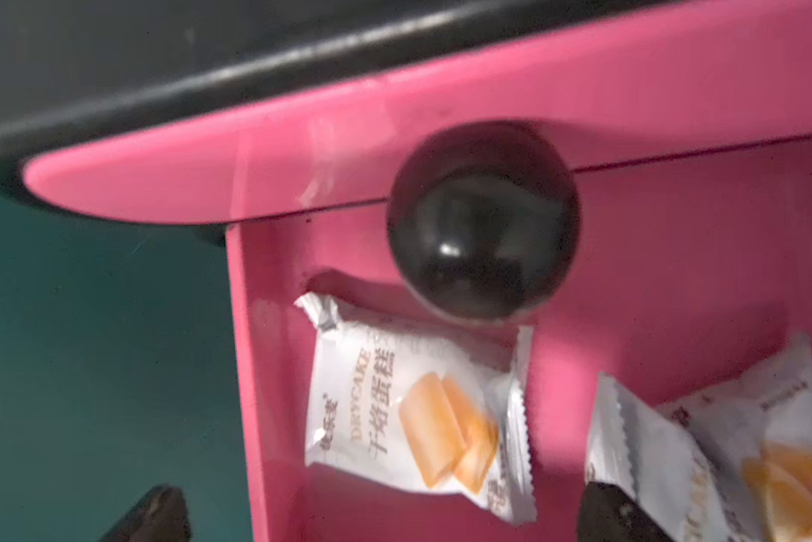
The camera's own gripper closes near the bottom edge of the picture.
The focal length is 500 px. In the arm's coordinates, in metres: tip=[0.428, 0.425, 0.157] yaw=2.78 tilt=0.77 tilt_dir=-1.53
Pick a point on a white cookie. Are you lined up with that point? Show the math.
White cookie: at (416, 418)
Going straight down, the gripper lands at: (432, 473)
Offset right in the image ≈ -0.004 m
Offset up in the image ≈ 0.013 m
Image right, in the arm's axes = (cos(yaw), sin(yaw)) = (cos(2.78), sin(2.78)) = (-0.935, 0.354)
Image up, in the arm's axes = (-sin(yaw), cos(yaw)) = (-0.354, -0.935)
Move = offset right · image right + offset up · image up = -0.004 · (-0.935, 0.354) + 0.013 · (-0.354, -0.935) = (-0.001, -0.014) m
Goal = tip + move = (0.428, 0.425) + (-0.001, -0.014) = (0.427, 0.411) m
Length of the move = √((-0.001)² + (-0.014)²) = 0.014 m
Lined up (within 0.02 m)? 0.014 < 0.02, so yes
